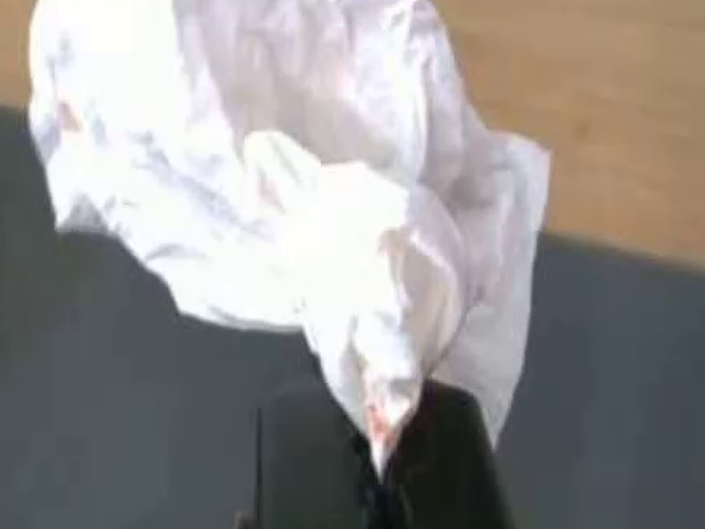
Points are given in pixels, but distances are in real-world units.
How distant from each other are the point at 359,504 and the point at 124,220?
0.053 meters

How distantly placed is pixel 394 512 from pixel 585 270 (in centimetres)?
15.9

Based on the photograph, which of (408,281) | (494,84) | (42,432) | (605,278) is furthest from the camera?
(494,84)

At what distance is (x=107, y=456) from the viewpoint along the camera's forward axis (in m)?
0.201

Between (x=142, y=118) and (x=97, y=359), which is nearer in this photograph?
(x=142, y=118)

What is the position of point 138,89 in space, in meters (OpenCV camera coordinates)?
(-0.034, -0.020, 0.122)

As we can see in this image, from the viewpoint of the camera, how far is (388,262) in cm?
11.5

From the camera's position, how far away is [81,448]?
201mm

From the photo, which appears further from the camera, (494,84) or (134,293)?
(494,84)

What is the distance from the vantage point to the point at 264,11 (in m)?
0.127

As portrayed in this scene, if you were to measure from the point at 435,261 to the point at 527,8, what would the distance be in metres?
0.233

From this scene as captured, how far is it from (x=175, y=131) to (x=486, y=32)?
0.718ft

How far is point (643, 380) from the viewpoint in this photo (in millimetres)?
228

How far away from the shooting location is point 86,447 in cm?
20.2

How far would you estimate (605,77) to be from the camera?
0.307m

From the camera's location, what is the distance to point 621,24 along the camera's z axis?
1.073 feet

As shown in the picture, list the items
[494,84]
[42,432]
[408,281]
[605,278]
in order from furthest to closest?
1. [494,84]
2. [605,278]
3. [42,432]
4. [408,281]

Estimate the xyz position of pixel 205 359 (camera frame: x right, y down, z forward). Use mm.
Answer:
(-43, 21, 220)

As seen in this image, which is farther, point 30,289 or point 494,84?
point 494,84

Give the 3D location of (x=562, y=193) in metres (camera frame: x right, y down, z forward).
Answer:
(0.069, -0.017, 0.269)

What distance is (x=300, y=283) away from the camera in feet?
0.391

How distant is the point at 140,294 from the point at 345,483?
0.137 meters

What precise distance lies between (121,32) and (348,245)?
1.74 inches
